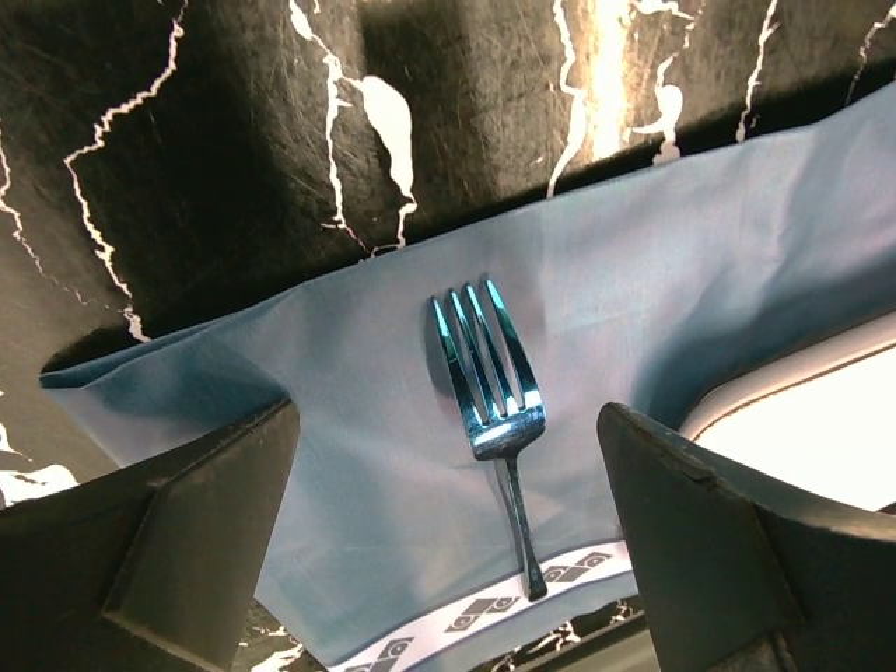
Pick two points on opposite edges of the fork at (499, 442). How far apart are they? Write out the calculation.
Physical size ≈ 2.3 cm
Edge pixels: (472, 451), (544, 429)
Apparent size = √((544 − 472)² + (451 − 429)²) = 75 px
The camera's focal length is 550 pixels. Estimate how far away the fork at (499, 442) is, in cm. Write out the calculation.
Distance from the camera = focal length × physical size ÷ apparent size = 550 × 2.3 ÷ 75 = 16.9 cm
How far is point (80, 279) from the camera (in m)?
0.11
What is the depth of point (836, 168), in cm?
15.8
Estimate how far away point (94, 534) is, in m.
0.07
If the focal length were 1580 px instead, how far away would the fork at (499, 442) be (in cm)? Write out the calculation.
Distance from the camera = focal length × physical size ÷ apparent size = 1580 × 2.3 ÷ 75 = 48.5 cm
